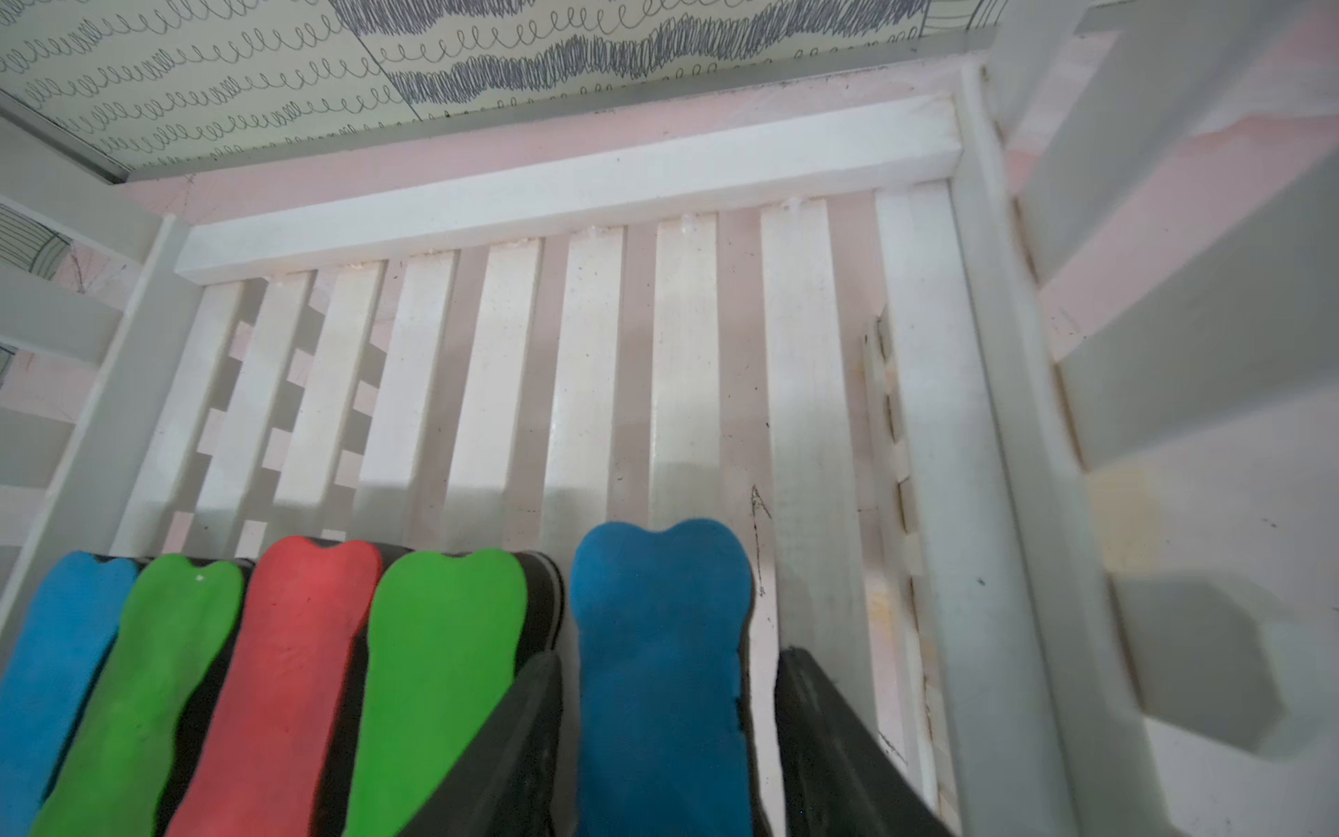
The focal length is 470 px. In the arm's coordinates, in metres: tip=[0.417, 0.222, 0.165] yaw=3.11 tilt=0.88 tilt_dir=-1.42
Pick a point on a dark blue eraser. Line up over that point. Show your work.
Dark blue eraser: pixel (660, 653)
Where the gripper would land: (665, 677)
Error right in the picture ≈ 0.001 m
Error up in the picture ≈ 0.005 m
Picture right, in the arm's axes = (cos(yaw), sin(yaw)) = (cos(3.11), sin(3.11)) = (-1.000, 0.032)
Picture up, in the arm's axes = (-sin(yaw), cos(yaw)) = (-0.032, -1.000)
Move = error right × picture right + error up × picture up = 0.001 × (-1.000, 0.032) + 0.005 × (-0.032, -1.000) = (-0.001, -0.005) m
Target = tip + move = (0.417, 0.222) + (-0.001, -0.005) = (0.416, 0.217) m
Length of the move = √((-0.001)² + (-0.005)²) = 0.005 m
Lined up already (within 0.02 m)? 0.005 < 0.02, so yes
